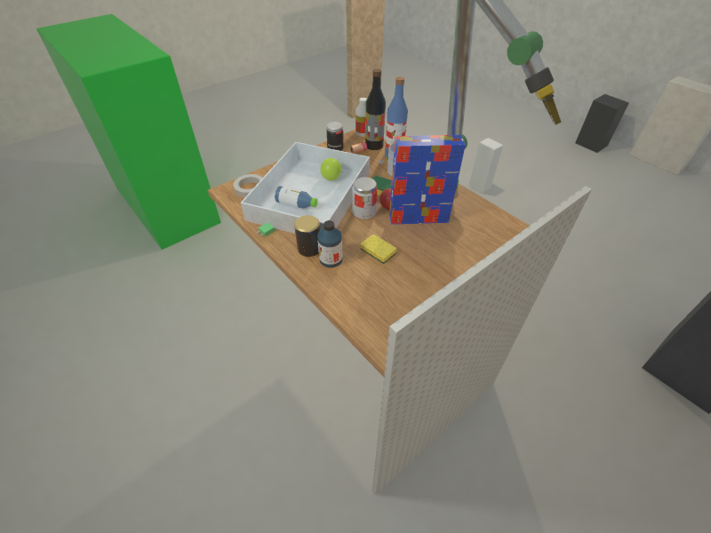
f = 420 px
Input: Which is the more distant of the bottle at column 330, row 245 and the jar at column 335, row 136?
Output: the jar
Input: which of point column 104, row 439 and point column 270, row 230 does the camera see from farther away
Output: point column 104, row 439
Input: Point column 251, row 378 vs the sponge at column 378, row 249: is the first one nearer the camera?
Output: no
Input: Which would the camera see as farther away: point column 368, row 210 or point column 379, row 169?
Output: point column 379, row 169
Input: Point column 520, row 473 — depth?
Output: 5.6 feet
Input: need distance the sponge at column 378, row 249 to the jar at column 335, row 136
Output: 2.0 feet
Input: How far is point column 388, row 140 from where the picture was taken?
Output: 5.2 feet
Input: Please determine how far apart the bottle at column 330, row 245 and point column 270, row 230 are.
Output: 0.9 feet
